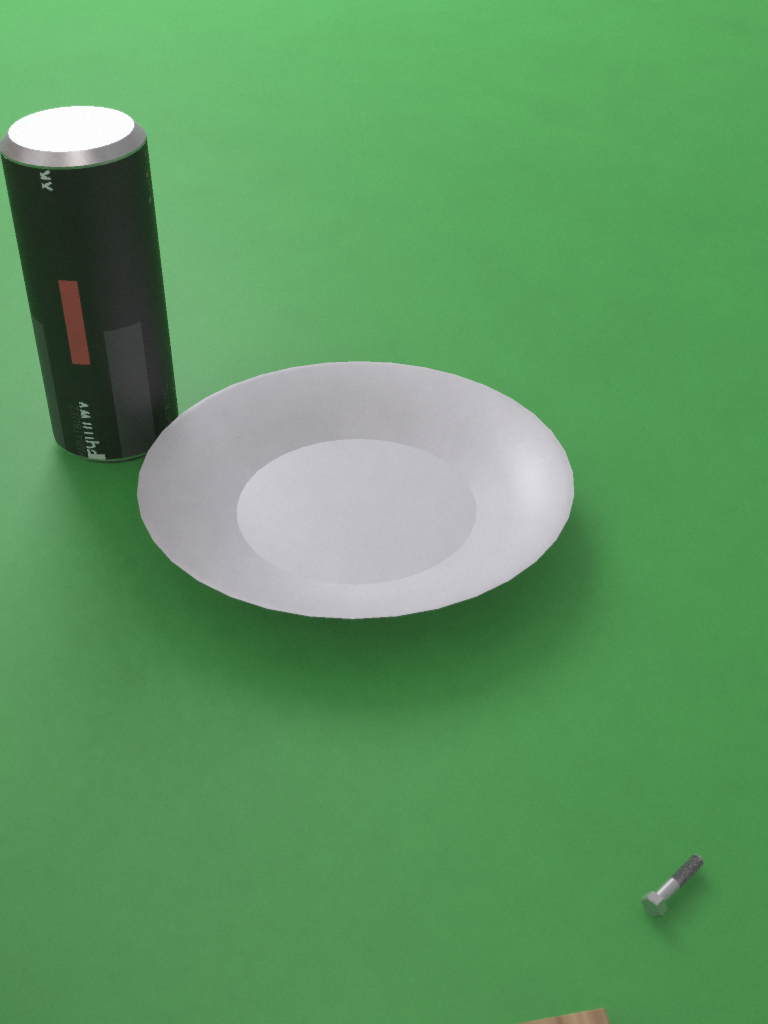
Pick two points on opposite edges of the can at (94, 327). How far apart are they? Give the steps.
Real size ≈ 13.9 cm
Edges: (69, 107), (110, 463)
Size in the image = √((110 − 69)² + (463 − 107)²) = 358 px
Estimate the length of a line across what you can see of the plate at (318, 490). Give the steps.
Real size ≈ 16.4 cm
Edges: (137, 490), (573, 490)
Size in the image = 573 − 137 = 436 px
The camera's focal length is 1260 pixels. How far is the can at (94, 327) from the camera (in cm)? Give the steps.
Depth = focal length × real size ÷ size in the image = 1260 × 13.9 ÷ 358 = 48.9 cm
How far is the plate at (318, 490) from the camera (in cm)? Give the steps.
Depth = focal length × real size ÷ size in the image = 1260 × 16.4 ÷ 436 = 47.4 cm
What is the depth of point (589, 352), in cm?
59.8
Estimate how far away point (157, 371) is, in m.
0.509
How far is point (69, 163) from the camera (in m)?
0.443
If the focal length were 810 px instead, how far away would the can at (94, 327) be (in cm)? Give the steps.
Depth = focal length × real size ÷ size in the image = 810 × 13.9 ÷ 358 = 31.4 cm
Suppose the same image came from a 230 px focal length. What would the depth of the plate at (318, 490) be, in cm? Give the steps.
Depth = focal length × real size ÷ size in the image = 230 × 16.4 ÷ 436 = 8.7 cm
